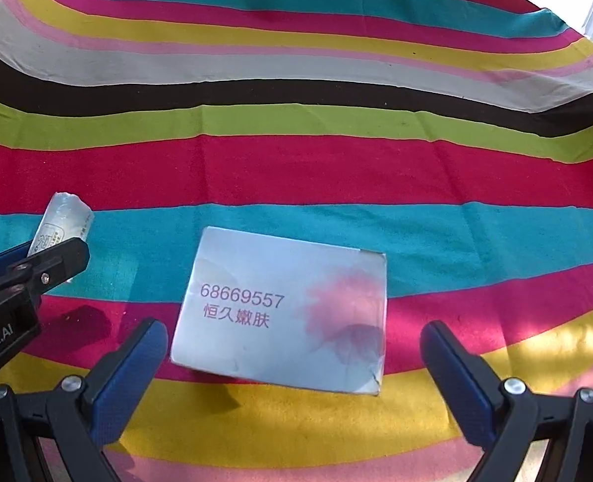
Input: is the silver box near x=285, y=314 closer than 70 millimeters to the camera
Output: Nope.
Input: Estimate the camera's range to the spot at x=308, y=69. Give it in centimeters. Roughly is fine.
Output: Approximately 27 centimeters.
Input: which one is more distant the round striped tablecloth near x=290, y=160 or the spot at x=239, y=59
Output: The spot at x=239, y=59.
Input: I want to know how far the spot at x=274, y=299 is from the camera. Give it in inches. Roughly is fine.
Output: Approximately 5 inches.
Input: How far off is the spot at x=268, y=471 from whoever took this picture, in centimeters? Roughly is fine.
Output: Approximately 11 centimeters.
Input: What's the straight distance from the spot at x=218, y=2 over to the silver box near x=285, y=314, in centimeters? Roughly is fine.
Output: Approximately 41 centimeters.
